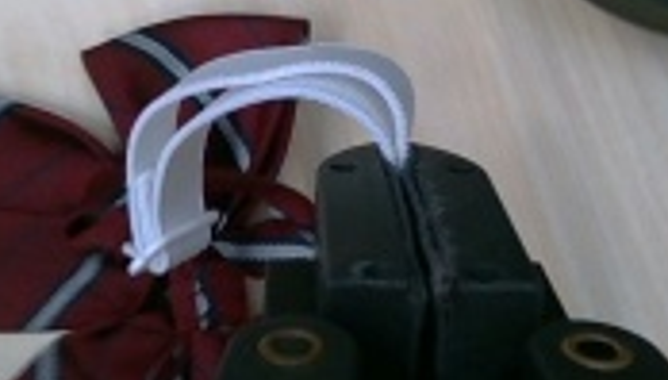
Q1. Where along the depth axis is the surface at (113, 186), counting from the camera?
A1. About 8.2 inches.

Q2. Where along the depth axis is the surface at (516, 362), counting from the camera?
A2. About 3.0 inches.

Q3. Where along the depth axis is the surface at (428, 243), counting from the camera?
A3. About 3.4 inches.

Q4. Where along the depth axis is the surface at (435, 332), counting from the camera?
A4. About 3.1 inches.

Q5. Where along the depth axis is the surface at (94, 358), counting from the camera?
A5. About 8.3 inches.

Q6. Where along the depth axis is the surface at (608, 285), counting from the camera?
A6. About 8.3 inches.

